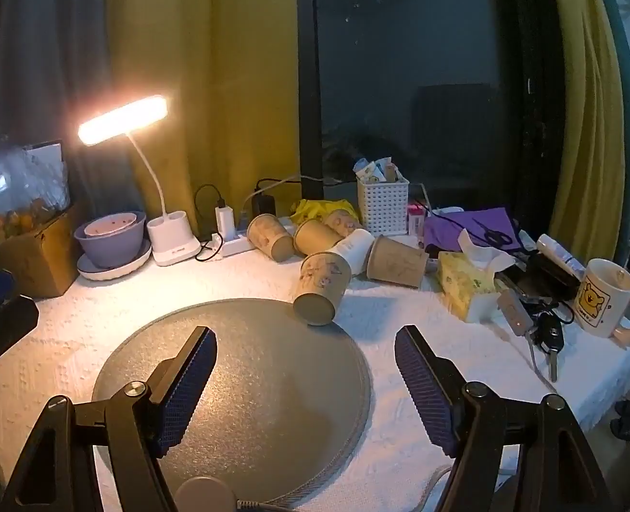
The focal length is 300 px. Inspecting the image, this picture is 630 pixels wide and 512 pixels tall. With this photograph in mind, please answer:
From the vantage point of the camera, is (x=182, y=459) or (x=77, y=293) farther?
(x=77, y=293)

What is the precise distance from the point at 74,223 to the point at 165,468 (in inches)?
21.11

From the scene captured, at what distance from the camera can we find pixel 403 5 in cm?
60.1

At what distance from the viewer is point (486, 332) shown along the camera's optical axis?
325 mm

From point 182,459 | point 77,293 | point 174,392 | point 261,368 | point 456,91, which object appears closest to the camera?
point 174,392

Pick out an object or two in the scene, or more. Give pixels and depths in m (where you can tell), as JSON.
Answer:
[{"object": "bear mug", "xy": [606, 299]}, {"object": "white basket", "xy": [383, 205], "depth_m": 0.583}, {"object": "mat", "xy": [238, 388], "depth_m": 0.277}, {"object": "tissue pack", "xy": [467, 284], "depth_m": 0.348}, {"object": "lit desk lamp", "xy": [123, 121], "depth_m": 0.353}]

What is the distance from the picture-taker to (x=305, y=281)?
1.195 feet

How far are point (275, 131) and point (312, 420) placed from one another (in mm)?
507

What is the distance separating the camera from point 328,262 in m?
0.388

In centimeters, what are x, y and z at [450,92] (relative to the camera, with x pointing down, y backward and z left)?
(-53.5, -79.1, -45.0)

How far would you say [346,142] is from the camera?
2.335 ft

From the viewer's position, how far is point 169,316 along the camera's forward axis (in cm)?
38.3

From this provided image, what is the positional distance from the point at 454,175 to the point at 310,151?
0.591m

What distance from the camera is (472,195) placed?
102.7cm

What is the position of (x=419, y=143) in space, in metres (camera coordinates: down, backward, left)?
(-0.342, -0.818, -0.320)

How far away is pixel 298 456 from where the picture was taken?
8.18 inches

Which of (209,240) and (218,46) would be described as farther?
(209,240)

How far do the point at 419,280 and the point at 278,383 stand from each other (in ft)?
0.817
